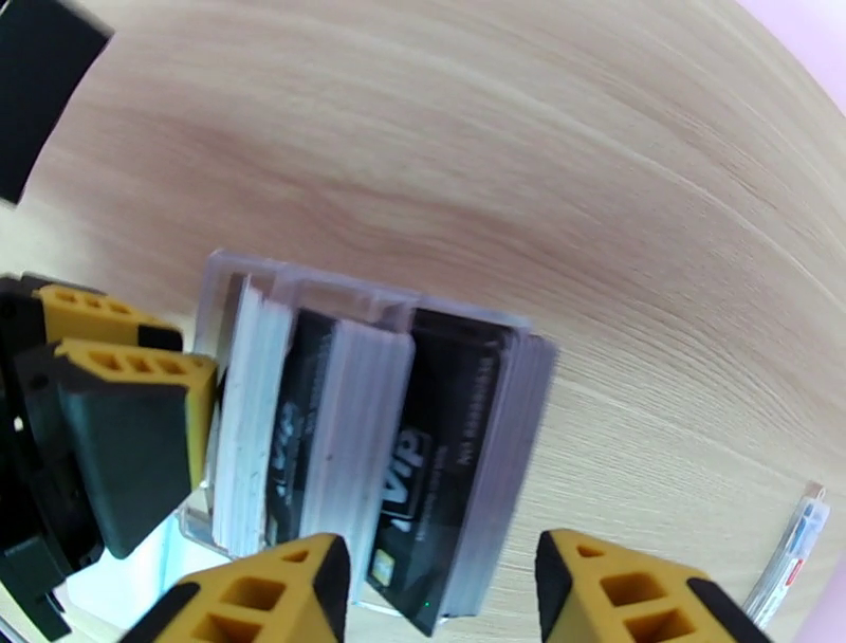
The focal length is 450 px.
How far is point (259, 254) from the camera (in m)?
0.17
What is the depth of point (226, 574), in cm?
6.6
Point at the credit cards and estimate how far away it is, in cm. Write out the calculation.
Location: (451, 424)
Endpoints: (390, 460), (523, 484)
Size in the image = sqrt((523 - 390)^2 + (484 - 460)^2) = 135 px
Real size: about 3.6 cm
Distance = focal length * real size / size in the image = 450 * 3.6 / 135 = 12.0 cm
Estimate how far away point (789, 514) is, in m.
0.22
